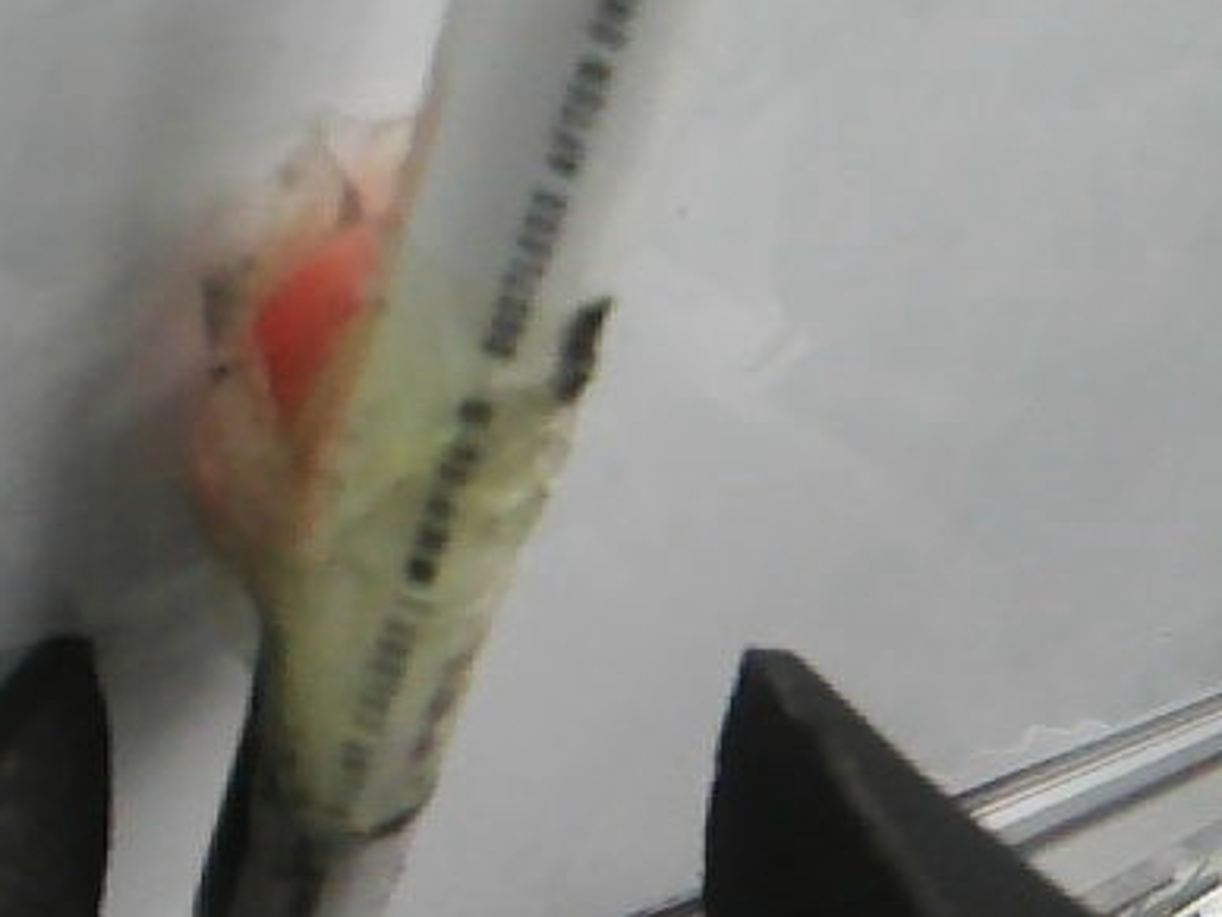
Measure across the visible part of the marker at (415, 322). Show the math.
Physical size ≈ 2.2 cm
Edge pixels: (272, 270), (585, 385)
Apparent size = √((585 − 272)² + (385 − 270)²) = 333 px
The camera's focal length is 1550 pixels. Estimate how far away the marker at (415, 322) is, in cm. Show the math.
Depth = focal length × physical size ÷ apparent size = 1550 × 2.2 ÷ 333 = 10.2 cm
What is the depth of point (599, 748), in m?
0.167
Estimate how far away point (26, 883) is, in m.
0.090
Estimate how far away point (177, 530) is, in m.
0.112
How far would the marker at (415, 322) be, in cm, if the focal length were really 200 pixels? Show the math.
Depth = focal length × physical size ÷ apparent size = 200 × 2.2 ÷ 333 = 1.3 cm
